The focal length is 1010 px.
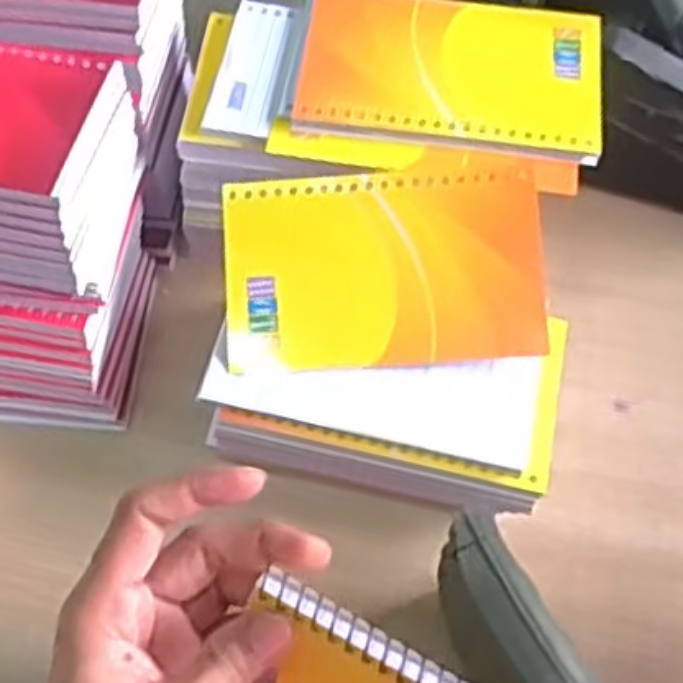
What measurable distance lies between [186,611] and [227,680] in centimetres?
4.1

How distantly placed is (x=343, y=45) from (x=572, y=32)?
0.10m

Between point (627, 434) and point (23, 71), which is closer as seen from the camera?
point (23, 71)

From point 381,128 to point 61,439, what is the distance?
0.20 metres

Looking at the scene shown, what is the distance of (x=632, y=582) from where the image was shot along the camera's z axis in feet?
1.42

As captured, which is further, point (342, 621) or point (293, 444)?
point (293, 444)

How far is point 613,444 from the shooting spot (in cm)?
46.6

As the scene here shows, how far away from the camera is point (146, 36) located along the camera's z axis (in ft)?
1.41

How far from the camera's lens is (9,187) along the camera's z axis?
1.215ft

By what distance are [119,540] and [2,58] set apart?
0.704 feet

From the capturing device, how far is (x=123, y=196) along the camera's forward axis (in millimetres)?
435

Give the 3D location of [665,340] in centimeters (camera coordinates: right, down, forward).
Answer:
(15.5, -0.1, 49.5)

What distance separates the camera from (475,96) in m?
0.43

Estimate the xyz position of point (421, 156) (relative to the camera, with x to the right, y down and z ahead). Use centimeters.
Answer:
(3.3, -7.8, 42.4)

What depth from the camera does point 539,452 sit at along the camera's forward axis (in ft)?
1.31

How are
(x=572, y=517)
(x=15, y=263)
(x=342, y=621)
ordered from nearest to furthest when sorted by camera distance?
(x=342, y=621) → (x=15, y=263) → (x=572, y=517)

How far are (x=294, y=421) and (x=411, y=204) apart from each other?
0.332 ft

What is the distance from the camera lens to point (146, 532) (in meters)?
0.34

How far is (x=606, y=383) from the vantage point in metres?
0.48

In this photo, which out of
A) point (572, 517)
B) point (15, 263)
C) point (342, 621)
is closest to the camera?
point (342, 621)

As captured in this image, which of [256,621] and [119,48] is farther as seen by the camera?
[119,48]

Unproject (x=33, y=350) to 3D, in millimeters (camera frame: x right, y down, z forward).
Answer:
(-132, 4, 428)

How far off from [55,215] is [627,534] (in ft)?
0.90
